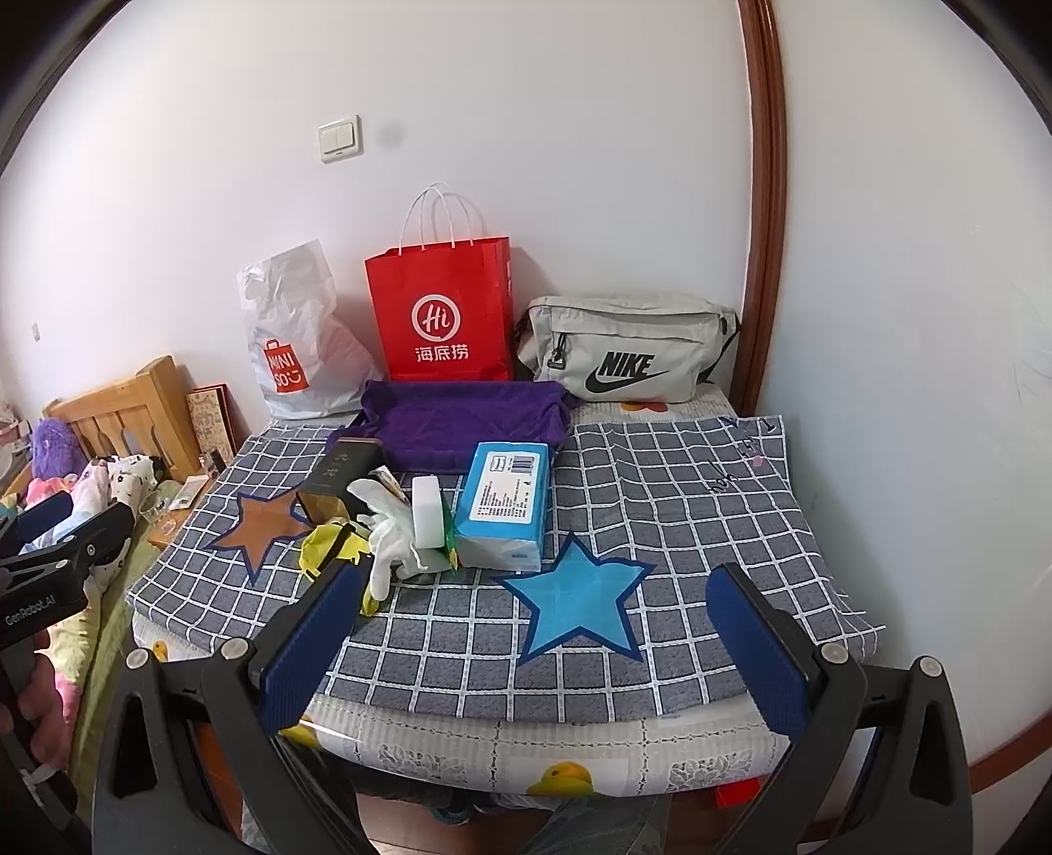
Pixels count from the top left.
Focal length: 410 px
If you measured from the camera, would the checkered cloth or the purple towel be closer? -> the checkered cloth
Measure the width of the blue tissue pack from the image. Roughly is fine. -> 95 millimeters
Next, the distance between the brown star at (x=264, y=521) and the purple towel at (x=429, y=429). Roughly is fine. -> 303 millimeters
please estimate depth for the brown star
Roughly is fine. -> 478 millimeters
